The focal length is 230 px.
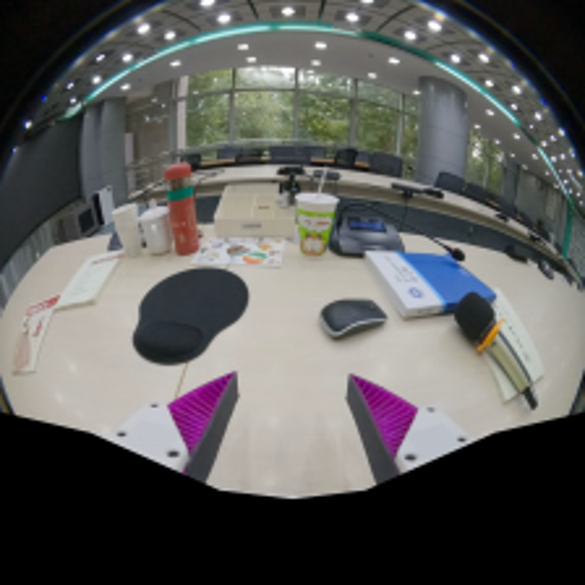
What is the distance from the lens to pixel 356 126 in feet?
12.856

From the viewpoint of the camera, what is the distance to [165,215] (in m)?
0.478

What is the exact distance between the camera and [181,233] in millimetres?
481

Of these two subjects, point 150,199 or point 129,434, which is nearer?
point 129,434

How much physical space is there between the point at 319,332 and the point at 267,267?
0.205m

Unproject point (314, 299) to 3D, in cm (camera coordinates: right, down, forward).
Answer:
(3.8, 1.2, 39.7)

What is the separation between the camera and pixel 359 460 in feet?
0.590

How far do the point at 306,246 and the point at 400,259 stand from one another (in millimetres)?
219

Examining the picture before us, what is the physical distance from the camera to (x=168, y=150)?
3713 millimetres

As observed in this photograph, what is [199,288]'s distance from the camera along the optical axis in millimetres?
403

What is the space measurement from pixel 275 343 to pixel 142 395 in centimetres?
20.2

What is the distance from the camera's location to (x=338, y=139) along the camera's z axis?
415.5 cm

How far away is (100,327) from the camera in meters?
0.303

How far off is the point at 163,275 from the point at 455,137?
4.317m

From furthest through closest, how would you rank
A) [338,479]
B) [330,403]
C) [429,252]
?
1. [429,252]
2. [330,403]
3. [338,479]

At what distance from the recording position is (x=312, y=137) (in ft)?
13.553

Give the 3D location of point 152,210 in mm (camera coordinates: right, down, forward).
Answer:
(-350, -204, 466)

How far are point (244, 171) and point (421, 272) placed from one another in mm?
1867

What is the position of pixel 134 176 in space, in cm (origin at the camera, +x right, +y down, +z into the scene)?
(-370.4, -270.4, 381.9)

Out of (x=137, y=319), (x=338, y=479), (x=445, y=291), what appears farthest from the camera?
(x=445, y=291)

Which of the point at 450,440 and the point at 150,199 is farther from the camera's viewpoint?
the point at 150,199

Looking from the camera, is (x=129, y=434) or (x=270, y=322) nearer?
(x=129, y=434)

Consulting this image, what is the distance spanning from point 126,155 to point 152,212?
17.393 ft
